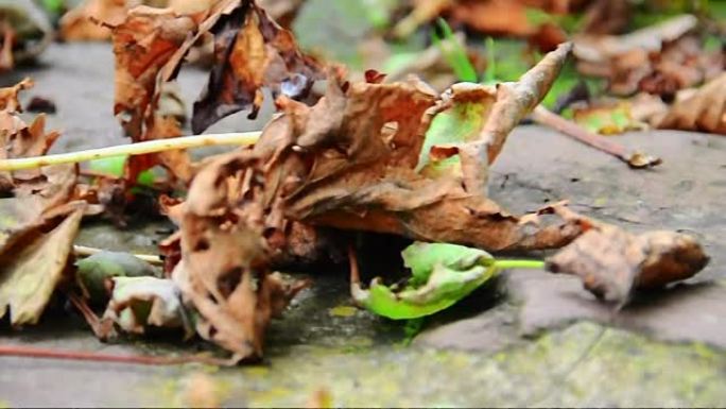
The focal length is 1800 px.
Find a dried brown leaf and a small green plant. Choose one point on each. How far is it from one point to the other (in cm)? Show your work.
Dried brown leaf: pixel (389, 160), depth ≈ 43.6 cm
Small green plant: pixel (453, 52), depth ≈ 66.4 cm
Offset in the image plane ≈ 5.3 cm
Depth offset = 66.4 − 43.6 = 22.8 cm
Total distance = √(offset in the image plane² + depth offset²) = √(5.3² + 22.8²) = 23.4 cm
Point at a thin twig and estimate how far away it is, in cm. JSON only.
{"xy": [593, 139], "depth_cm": 56.3}
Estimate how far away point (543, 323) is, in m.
0.402
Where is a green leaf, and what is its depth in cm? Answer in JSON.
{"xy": [429, 280], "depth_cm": 41.3}
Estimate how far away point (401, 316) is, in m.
0.413
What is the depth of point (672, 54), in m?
0.740
